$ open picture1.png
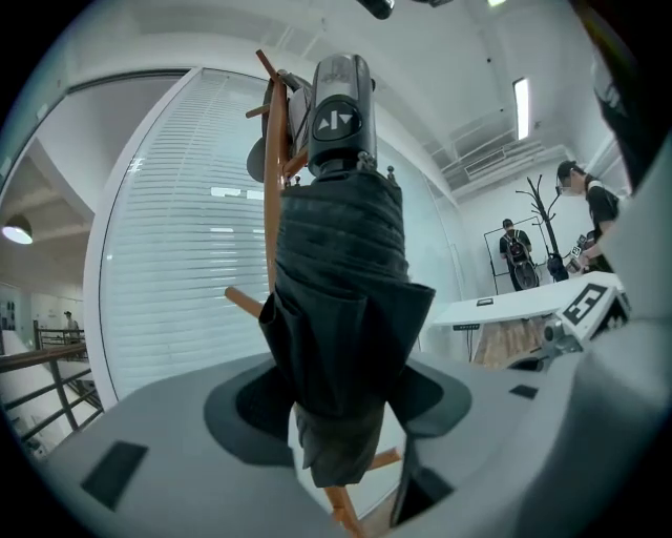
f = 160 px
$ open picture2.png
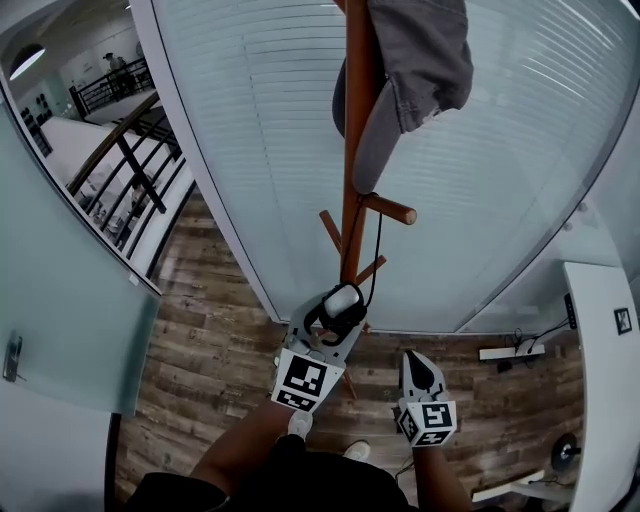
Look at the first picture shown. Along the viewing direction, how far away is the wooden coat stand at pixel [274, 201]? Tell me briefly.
Roughly 6 inches.
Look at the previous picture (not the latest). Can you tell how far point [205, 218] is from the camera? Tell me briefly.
It's 12 inches away.
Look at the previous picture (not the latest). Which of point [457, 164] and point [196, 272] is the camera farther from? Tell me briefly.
Point [457, 164], by depth.
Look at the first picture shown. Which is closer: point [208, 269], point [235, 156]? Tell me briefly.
It looks like point [208, 269] is nearer.
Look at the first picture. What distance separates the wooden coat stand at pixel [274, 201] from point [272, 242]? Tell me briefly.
It comes to 2 inches.
